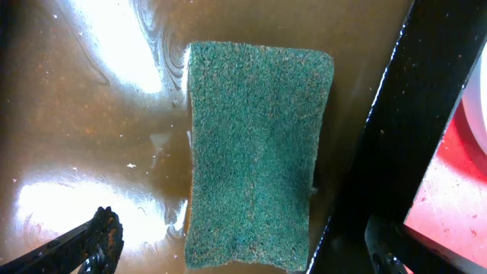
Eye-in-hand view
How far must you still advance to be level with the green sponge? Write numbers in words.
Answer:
twenty-nine millimetres
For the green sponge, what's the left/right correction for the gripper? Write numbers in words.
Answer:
seven millimetres to the right
